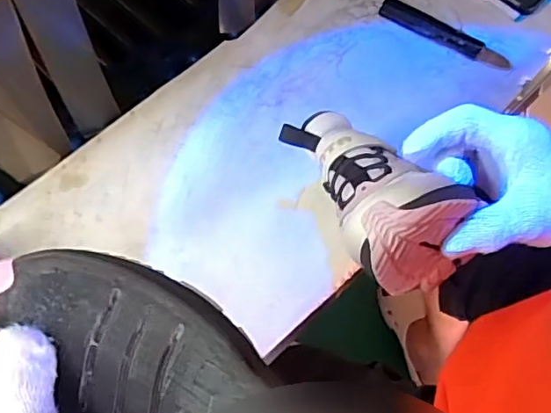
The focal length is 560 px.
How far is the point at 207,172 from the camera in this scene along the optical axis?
0.59 metres

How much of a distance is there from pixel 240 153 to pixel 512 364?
333 mm

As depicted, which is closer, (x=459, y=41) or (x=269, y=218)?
(x=269, y=218)

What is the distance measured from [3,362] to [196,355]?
0.09 metres

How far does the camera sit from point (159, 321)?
292 mm

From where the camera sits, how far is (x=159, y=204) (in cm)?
58.2

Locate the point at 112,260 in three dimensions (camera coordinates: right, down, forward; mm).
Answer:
(-82, 27, 292)

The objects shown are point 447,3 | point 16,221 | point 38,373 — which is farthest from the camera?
point 447,3

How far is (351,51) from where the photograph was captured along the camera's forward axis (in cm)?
65.0

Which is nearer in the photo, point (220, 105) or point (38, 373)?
point (38, 373)

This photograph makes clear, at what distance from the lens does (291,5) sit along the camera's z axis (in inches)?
26.66

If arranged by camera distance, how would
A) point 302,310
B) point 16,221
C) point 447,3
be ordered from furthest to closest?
point 447,3
point 16,221
point 302,310

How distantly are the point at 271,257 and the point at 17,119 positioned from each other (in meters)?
0.28

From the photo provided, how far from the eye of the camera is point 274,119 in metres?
0.62

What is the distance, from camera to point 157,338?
0.964 ft

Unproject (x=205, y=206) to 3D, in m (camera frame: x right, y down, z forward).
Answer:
(-0.070, 0.000, 0.578)

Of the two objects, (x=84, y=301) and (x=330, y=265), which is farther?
(x=330, y=265)

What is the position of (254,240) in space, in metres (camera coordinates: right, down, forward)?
(-0.020, 0.033, 0.562)

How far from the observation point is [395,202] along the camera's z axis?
342 mm

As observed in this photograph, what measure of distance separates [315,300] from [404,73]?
0.29 metres

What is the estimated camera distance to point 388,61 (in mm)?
645

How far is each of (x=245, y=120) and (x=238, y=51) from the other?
9.4 centimetres

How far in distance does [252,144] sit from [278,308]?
7.18 inches
